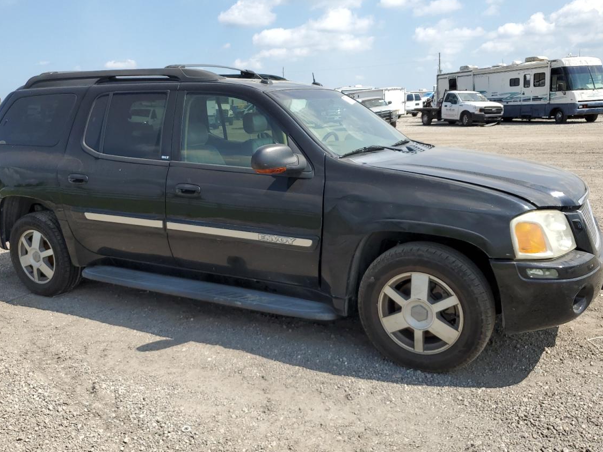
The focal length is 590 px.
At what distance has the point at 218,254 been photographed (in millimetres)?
4245

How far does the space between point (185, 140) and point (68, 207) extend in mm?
1265

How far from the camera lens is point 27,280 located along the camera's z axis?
5.31 m

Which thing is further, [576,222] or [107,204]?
[107,204]

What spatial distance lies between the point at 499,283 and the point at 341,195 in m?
1.08

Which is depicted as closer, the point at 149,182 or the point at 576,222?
the point at 576,222

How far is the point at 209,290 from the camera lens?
4310 mm

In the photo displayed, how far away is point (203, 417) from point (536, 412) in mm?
1797

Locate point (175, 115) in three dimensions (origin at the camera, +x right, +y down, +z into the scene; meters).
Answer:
(-0.95, -0.84, 4.44)

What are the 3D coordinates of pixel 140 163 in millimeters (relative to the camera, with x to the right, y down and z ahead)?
(-1228, -478, 4486)

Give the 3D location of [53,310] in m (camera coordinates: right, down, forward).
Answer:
(-2.07, 0.71, 4.90)

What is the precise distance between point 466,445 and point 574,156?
1279 cm

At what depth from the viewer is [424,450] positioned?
2.90 metres

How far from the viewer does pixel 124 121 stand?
4699mm

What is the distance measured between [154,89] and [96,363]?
2097 millimetres

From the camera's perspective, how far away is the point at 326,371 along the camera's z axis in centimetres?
372

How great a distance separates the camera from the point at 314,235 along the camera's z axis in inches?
151

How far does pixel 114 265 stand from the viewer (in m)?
4.97

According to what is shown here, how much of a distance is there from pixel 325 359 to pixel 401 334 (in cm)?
54

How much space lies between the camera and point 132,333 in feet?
14.4

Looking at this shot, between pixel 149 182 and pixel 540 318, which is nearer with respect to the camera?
pixel 540 318

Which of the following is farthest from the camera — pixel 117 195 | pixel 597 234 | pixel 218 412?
pixel 117 195

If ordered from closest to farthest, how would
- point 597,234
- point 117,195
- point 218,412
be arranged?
point 218,412 < point 597,234 < point 117,195
